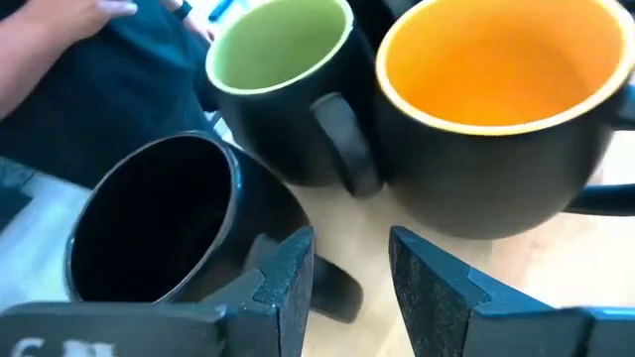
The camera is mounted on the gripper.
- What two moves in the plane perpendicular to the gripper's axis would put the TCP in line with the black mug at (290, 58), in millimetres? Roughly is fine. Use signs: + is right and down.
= -30, -60
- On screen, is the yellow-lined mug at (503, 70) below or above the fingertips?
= above
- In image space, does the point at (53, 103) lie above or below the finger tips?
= above
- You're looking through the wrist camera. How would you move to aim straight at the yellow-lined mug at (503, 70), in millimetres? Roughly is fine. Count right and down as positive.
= 80, -53
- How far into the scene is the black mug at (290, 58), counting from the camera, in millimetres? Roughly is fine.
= 205
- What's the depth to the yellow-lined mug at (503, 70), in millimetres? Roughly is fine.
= 157
